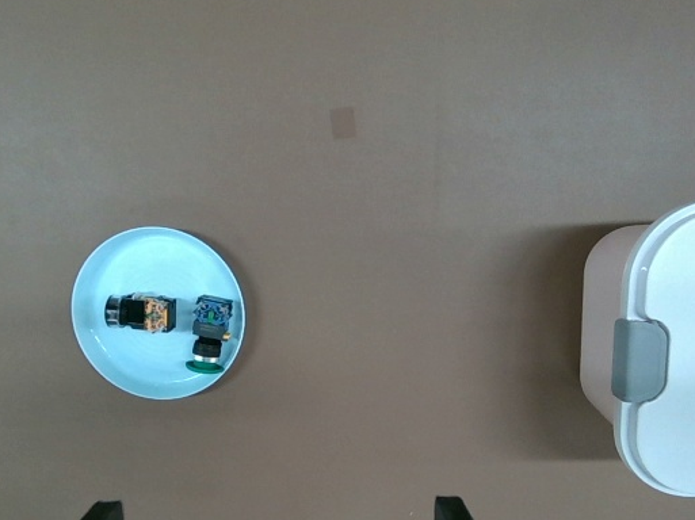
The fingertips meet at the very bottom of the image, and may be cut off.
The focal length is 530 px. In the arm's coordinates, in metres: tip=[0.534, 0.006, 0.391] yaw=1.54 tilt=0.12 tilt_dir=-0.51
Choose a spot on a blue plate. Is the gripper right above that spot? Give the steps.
Blue plate: pixel (168, 263)
Spot straight below the gripper: (326, 298)
Gap right in the image ~ -0.165 m
Gap up in the image ~ 0.039 m
Image right, in the arm's axes = (cos(yaw), sin(yaw)) = (cos(1.54), sin(1.54)) = (0.031, 1.000)
Image up, in the arm's axes = (-sin(yaw), cos(yaw)) = (-1.000, 0.031)
Move = gap right * image right + gap up * image up = -0.165 * (0.031, 1.000) + 0.039 * (-1.000, 0.031) = (-0.044, -0.164) m
Target = tip + move = (0.534, 0.006) + (-0.044, -0.164) = (0.490, -0.158) m
Length of the move = sqrt((-0.044)**2 + (-0.164)**2) = 0.170 m
Lined up (within 0.02 m)? 0.170 >= 0.02, so no
